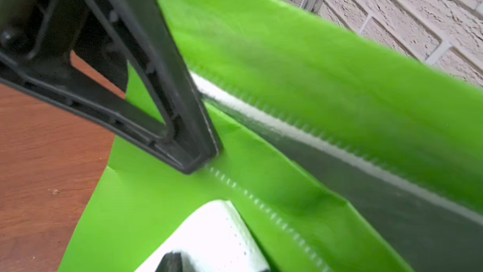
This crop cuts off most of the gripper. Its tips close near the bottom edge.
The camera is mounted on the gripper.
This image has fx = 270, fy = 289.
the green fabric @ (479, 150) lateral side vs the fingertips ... right
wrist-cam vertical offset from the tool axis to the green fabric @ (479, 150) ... up by 0.057 m
